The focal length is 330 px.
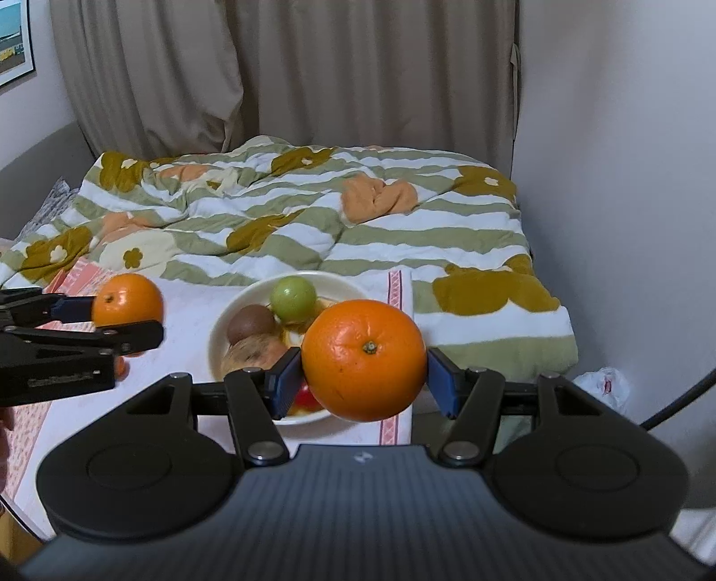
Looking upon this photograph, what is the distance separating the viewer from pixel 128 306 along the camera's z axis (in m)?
0.18

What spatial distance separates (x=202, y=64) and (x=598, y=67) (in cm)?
137.3

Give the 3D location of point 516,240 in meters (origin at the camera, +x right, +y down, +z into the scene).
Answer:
(0.383, -0.085, 0.765)

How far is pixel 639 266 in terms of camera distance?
499 millimetres

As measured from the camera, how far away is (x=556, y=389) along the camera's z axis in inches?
3.09

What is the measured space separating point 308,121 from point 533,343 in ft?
4.28

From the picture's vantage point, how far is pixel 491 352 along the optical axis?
1.578ft

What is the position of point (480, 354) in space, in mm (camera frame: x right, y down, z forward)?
(184, 124, 486)

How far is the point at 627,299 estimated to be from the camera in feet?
1.78

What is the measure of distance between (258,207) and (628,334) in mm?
1024

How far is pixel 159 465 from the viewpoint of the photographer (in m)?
0.05

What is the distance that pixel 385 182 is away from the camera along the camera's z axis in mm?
1042

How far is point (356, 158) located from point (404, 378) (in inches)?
45.65

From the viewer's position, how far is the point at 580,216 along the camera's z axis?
0.74 metres

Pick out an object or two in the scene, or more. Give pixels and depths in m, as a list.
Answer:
- pink-bordered cloth (394, 286): 0.442 m
- striped quilt (313, 214): 0.840 m

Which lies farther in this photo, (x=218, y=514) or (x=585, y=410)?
(x=585, y=410)

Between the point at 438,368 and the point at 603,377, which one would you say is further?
the point at 603,377
